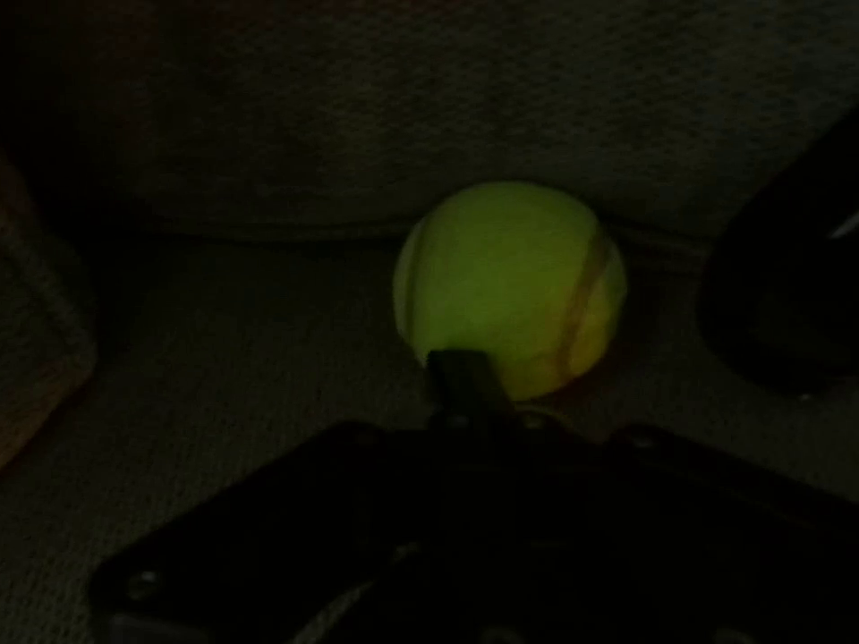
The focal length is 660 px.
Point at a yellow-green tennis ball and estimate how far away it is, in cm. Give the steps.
Pixel: (508, 276)
Endpoints: (403, 245), (616, 326)
Size in the image = sqrt((616 - 403)**2 + (326 - 245)**2) = 228 px
Real size ~ 5.8 cm
Distance = focal length * real size / size in the image = 660 * 5.8 / 228 = 16.8 cm
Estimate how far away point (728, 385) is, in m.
0.168
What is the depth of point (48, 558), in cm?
16.8
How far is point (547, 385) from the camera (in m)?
0.166
